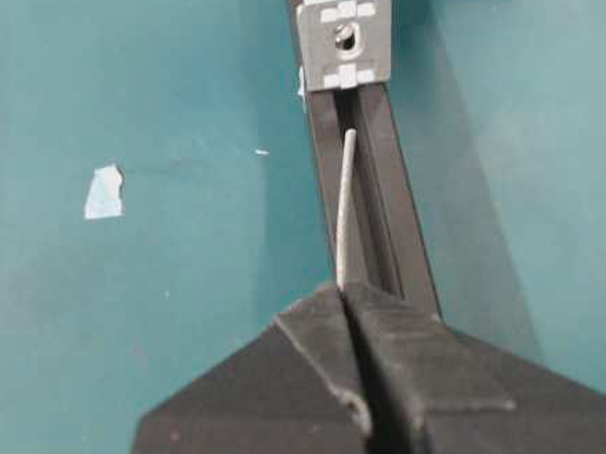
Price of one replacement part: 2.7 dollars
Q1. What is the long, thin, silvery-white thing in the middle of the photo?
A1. A wire or cable

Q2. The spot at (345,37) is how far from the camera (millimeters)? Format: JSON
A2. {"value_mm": 212}

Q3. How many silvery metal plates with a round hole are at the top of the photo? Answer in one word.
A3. One

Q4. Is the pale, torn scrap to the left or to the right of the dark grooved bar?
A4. The pale, torn scrap is to the left of the dark grooved bar.

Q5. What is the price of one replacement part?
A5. One replacement part costs 2.7 dollars.

